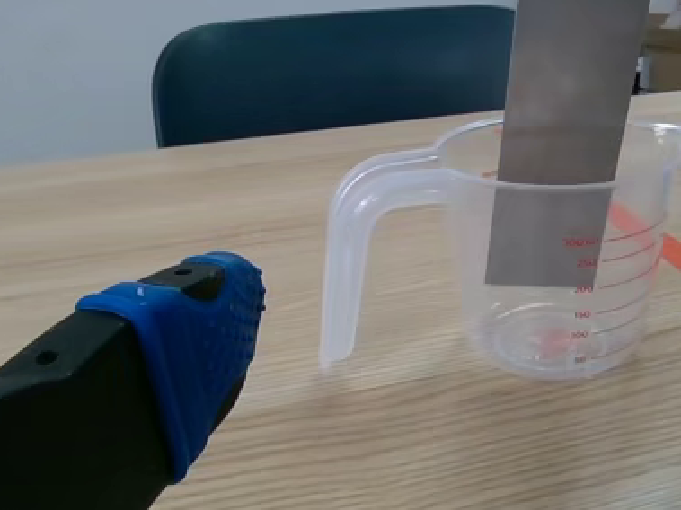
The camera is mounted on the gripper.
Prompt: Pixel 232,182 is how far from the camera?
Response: About 52.6 cm from the camera.

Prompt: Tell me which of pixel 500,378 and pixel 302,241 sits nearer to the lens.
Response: Pixel 500,378 is nearer the lens.

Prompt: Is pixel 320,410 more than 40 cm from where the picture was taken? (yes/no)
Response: No

